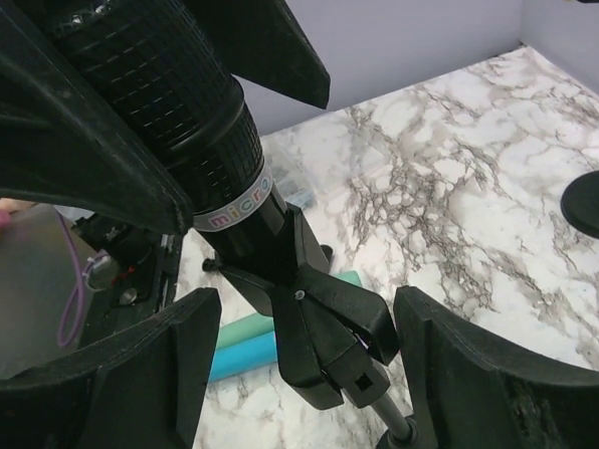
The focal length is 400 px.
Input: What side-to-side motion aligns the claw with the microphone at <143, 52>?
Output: About 41 millimetres to the left.
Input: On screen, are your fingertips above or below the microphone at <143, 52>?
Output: The fingertips appear below the microphone at <143, 52> in the camera image.
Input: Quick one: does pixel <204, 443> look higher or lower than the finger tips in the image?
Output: Pixel <204, 443> is lower in the image.
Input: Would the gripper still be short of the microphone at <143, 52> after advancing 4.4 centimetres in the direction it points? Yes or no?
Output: No.
